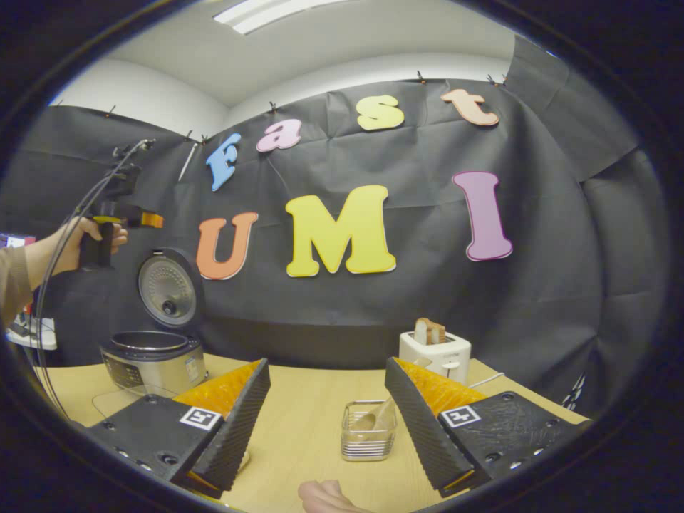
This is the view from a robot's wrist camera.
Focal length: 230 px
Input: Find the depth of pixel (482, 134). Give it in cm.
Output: About 65.8 centimetres.
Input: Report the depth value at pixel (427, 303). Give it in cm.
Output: About 64.2 centimetres.
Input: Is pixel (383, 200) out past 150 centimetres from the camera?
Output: No.
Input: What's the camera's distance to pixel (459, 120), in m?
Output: About 0.703 metres.
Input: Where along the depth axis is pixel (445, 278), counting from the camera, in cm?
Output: About 63.7 centimetres.
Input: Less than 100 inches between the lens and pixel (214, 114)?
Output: Yes.
